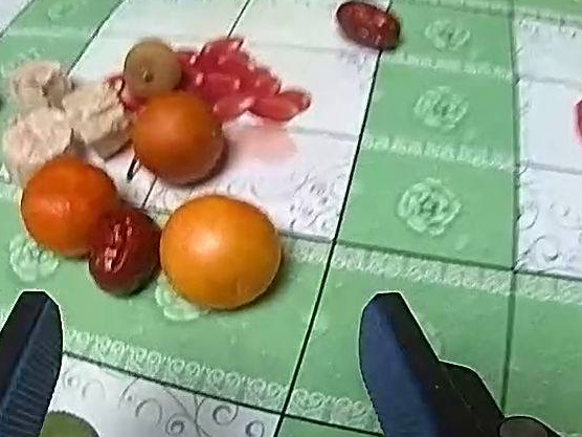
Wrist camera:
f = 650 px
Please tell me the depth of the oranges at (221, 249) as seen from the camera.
17.5 centimetres
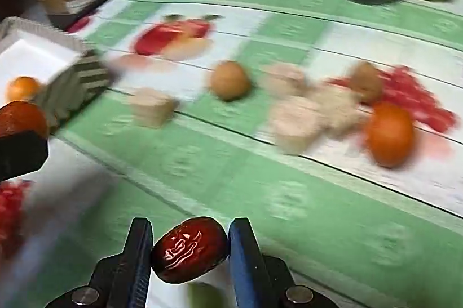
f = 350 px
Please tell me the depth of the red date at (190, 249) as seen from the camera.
11.1 centimetres
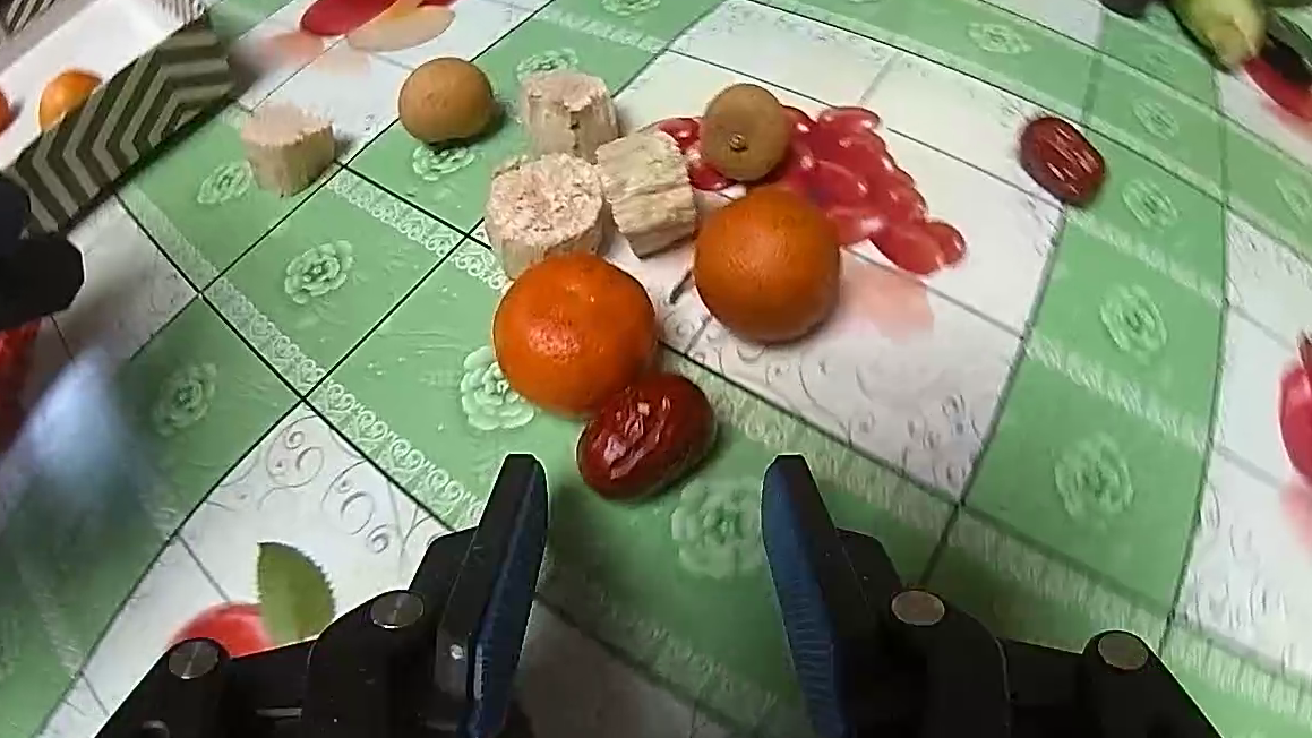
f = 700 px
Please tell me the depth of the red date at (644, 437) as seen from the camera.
12.4 centimetres
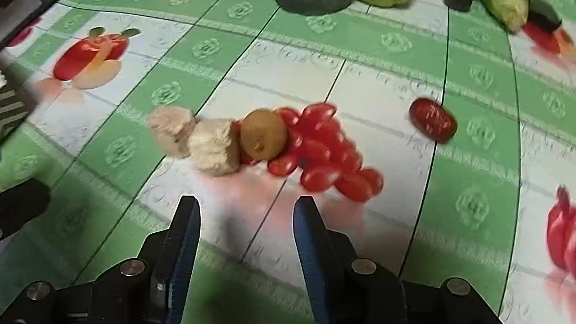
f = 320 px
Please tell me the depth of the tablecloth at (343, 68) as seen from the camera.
19.8 centimetres
